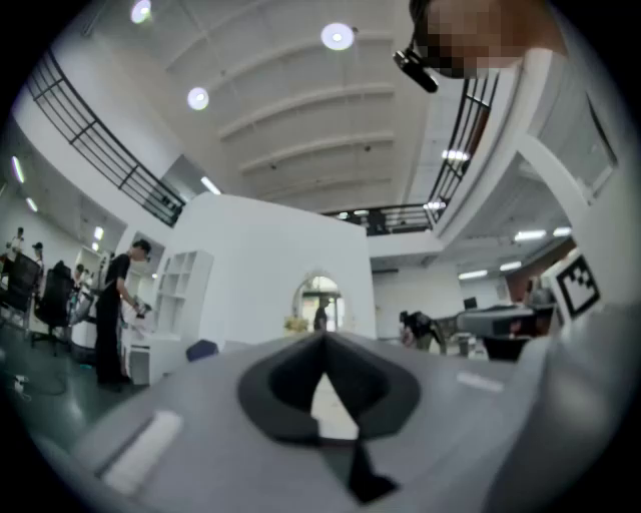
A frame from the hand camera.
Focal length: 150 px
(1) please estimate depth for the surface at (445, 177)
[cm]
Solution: That's 237.8 cm.
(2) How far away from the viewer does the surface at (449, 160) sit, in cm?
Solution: Maybe 228.9 cm.
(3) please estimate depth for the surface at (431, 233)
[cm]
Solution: It's roughly 281.8 cm from the lens.
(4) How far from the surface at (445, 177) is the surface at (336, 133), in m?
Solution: Best guess: 3.340 m.
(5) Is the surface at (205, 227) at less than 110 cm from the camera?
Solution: Nope
